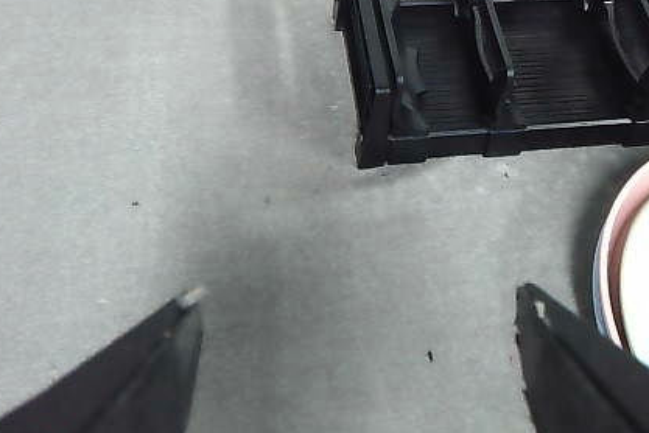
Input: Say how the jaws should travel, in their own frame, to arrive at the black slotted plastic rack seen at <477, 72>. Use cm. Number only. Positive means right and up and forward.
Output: (7.2, -4.6, 33.2)
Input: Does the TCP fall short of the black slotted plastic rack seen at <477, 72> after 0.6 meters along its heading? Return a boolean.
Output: False
